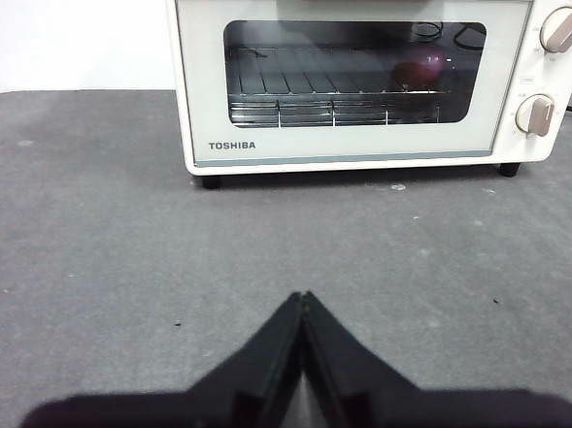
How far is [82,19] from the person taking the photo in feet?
2.196

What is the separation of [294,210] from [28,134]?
0.368 m

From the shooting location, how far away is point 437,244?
0.366 m

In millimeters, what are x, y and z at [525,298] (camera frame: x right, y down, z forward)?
(171, 60, 310)

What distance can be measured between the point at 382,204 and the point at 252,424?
0.372 m

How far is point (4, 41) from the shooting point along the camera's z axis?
26.52 inches

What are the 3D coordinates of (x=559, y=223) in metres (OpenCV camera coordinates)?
(0.249, 0.009, 0.394)

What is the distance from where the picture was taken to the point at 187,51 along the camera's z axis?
0.350m

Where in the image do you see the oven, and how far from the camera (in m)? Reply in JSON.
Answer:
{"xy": [361, 145], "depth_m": 0.416}

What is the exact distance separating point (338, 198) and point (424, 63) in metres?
0.143

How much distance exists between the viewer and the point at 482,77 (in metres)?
0.390

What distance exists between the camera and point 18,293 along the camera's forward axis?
12.31 inches

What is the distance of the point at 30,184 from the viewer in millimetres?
447

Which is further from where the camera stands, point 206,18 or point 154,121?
point 154,121

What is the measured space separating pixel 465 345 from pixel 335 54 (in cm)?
24.6

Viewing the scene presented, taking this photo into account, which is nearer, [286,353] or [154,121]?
[286,353]

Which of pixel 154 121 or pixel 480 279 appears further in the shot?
pixel 154 121

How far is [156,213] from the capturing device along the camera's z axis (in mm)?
405

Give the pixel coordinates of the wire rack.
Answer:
(314,91)
